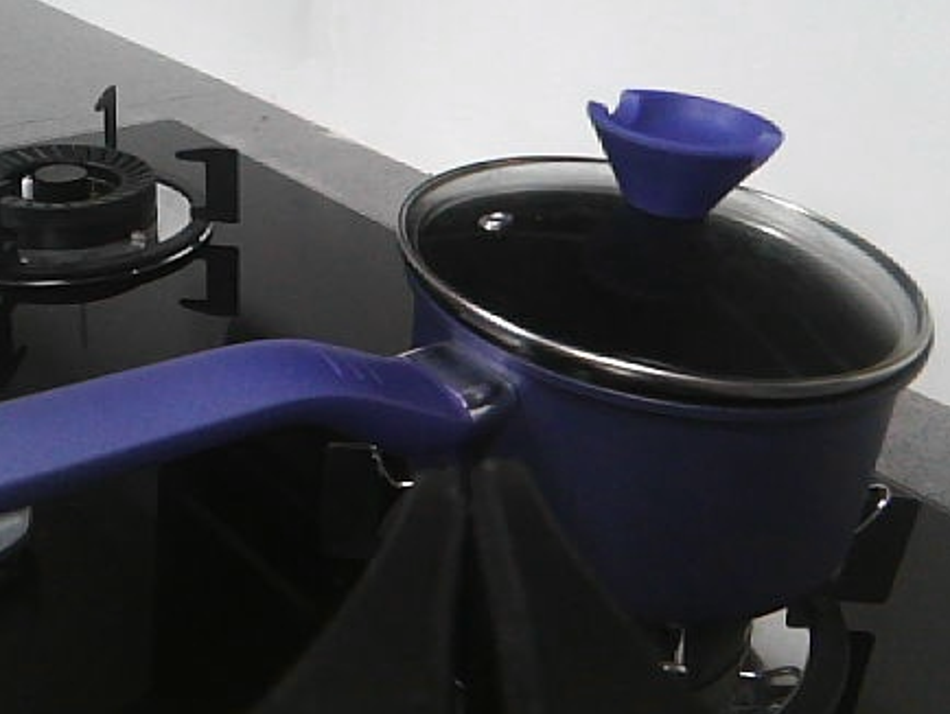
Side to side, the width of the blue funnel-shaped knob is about 0.047 metres.
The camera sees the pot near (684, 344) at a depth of 0.300 metres.
